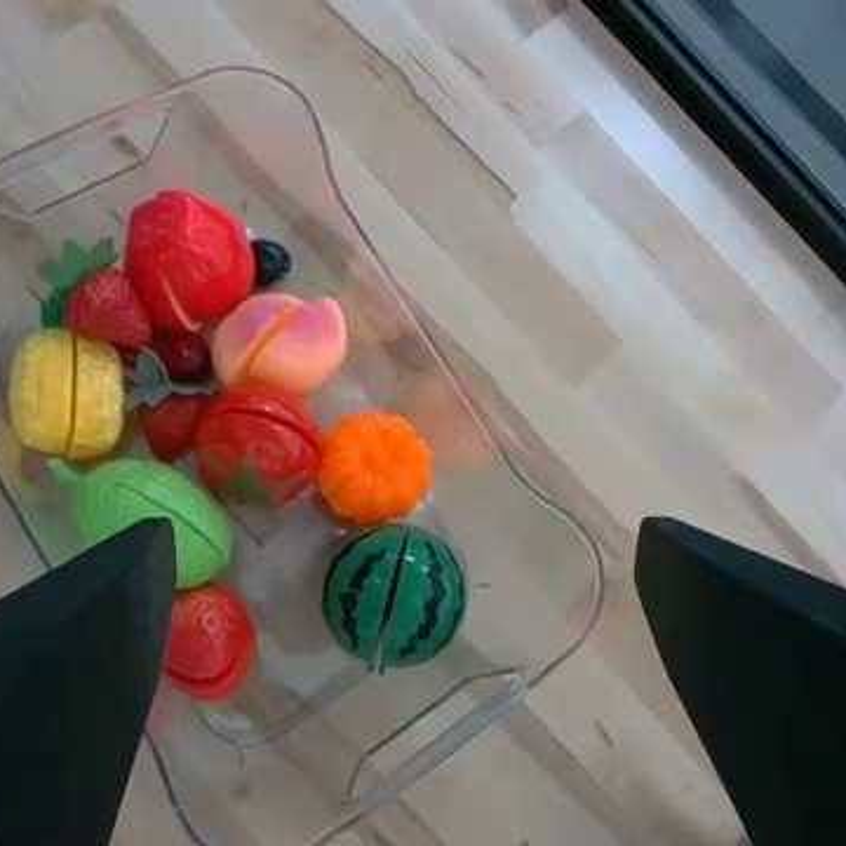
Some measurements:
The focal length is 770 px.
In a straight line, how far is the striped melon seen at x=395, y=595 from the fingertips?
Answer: approximately 20 cm
